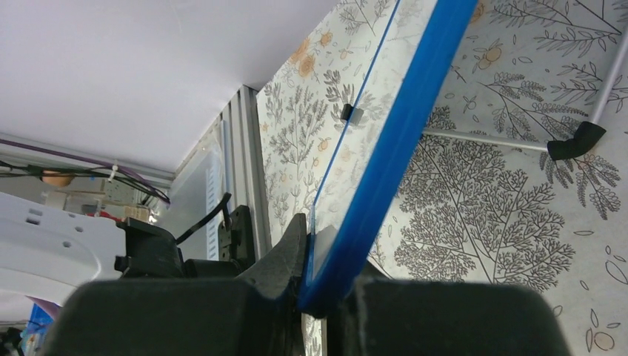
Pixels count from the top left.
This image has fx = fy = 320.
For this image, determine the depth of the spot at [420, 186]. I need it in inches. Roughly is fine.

9

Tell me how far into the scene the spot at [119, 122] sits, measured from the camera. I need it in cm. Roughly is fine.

53

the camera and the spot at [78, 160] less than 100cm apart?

yep

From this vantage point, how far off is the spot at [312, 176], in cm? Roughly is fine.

33

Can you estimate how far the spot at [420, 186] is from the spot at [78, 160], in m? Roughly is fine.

0.61

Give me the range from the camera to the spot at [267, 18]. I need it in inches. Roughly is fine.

17

